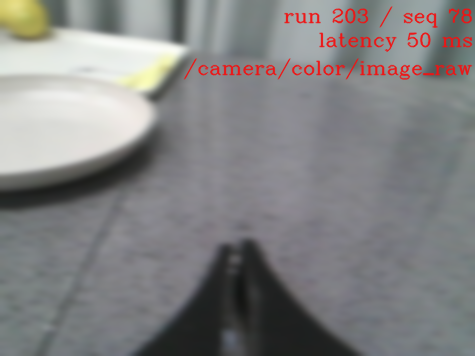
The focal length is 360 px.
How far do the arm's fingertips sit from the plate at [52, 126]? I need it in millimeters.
278 mm

